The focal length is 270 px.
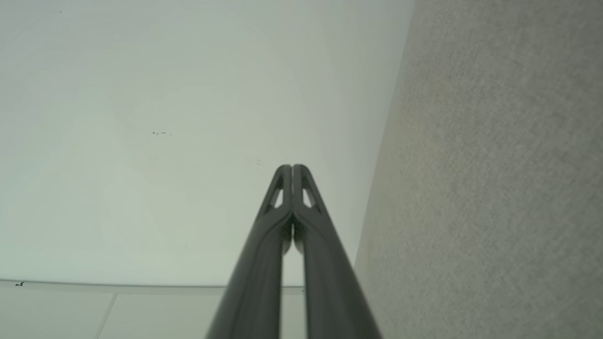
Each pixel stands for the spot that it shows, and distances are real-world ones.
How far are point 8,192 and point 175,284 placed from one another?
548mm

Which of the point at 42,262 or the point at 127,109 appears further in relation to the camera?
the point at 42,262

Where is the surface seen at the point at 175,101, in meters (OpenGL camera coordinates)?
(-0.281, 0.153, -0.580)

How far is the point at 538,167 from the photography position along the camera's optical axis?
143 millimetres

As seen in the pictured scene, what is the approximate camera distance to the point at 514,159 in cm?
15.8

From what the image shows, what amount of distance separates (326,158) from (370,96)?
17.6 centimetres

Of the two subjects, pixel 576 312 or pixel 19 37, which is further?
pixel 19 37

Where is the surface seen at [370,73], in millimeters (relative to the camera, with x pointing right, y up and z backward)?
(147, 207, -576)

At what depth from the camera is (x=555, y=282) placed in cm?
13.7

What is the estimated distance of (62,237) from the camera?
2.516ft

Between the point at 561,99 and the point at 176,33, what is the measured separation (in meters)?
0.59

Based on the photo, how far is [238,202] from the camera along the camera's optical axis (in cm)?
72.3

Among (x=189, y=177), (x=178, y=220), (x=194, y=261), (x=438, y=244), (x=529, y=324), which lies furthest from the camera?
(x=194, y=261)

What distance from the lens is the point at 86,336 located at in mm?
731

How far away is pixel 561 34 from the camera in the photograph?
0.13m

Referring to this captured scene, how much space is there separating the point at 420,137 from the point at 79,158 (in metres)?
0.76

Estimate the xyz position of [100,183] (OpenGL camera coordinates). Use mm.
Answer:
(-526, -36, -671)

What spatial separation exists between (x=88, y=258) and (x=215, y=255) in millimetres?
412

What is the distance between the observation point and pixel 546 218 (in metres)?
0.14

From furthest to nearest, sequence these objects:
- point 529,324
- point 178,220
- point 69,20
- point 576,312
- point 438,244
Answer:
1. point 178,220
2. point 69,20
3. point 438,244
4. point 529,324
5. point 576,312

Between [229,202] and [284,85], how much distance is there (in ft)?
1.13

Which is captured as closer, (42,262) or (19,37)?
(19,37)

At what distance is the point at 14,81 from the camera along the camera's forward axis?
52.3cm
